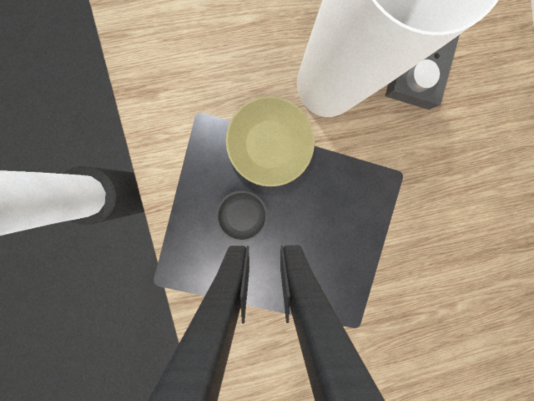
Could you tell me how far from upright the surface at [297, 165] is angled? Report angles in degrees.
Roughly 50 deg
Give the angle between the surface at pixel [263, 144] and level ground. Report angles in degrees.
Roughly 0 deg
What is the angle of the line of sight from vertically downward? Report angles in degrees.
Roughly 6 deg
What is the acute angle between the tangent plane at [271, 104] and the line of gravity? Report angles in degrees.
Roughly 50 deg
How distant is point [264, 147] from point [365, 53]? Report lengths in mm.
Roughly 195 millimeters
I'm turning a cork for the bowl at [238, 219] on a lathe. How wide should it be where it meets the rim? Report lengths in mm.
Roughly 75 millimeters
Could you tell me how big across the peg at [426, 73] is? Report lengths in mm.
Roughly 43 millimeters
